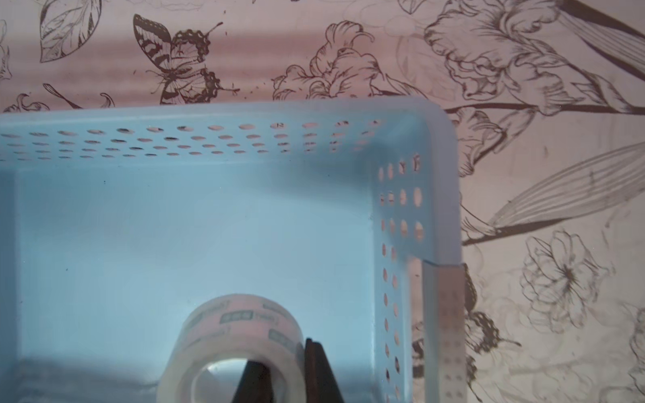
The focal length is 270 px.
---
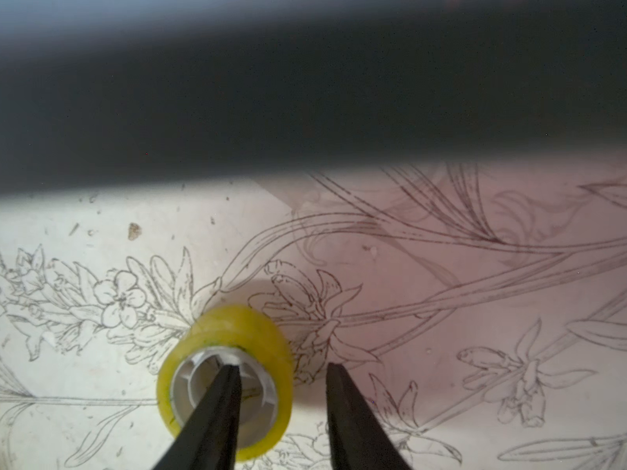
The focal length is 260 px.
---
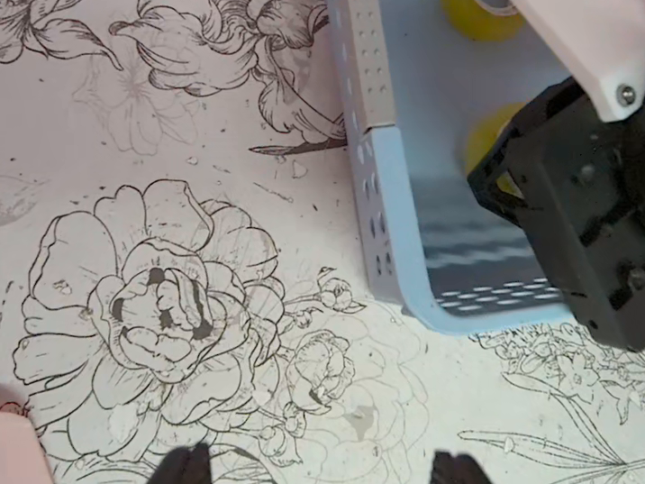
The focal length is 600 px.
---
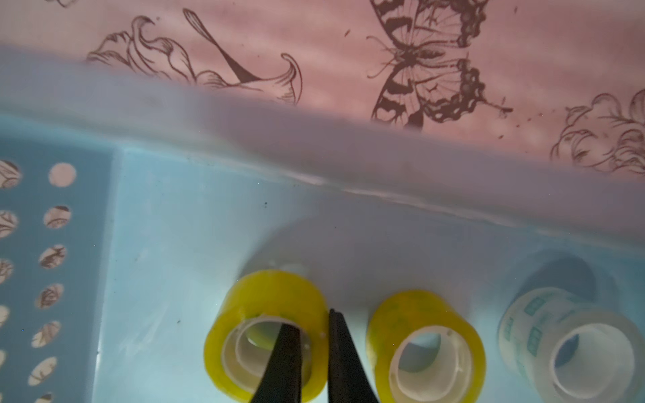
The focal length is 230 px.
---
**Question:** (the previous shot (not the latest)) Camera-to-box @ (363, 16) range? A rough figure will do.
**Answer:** 201 mm

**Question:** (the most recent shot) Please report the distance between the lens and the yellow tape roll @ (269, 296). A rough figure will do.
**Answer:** 83 mm

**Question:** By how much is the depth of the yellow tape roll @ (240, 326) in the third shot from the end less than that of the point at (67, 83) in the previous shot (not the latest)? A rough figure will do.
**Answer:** 169 mm

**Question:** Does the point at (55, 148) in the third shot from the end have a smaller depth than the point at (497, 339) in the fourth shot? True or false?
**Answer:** True

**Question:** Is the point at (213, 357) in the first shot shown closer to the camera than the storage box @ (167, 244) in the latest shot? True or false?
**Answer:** True

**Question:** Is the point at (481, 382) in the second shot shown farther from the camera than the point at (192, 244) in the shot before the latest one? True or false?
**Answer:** False

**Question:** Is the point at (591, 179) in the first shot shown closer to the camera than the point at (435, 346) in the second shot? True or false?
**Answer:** False

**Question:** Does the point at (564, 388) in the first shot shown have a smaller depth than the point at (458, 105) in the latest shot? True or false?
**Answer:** False

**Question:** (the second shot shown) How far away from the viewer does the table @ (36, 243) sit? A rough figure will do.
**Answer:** 90 mm

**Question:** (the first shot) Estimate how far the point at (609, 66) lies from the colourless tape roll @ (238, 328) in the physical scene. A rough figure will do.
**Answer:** 285 mm

